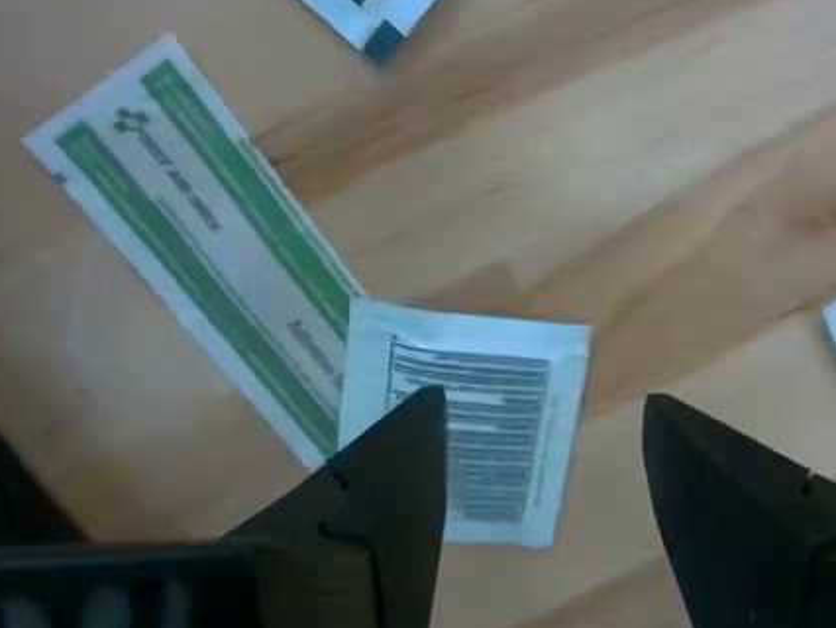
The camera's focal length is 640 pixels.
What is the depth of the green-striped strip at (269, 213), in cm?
11.9
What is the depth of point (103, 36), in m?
0.115
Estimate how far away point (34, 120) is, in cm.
11.8
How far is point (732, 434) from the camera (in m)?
0.088
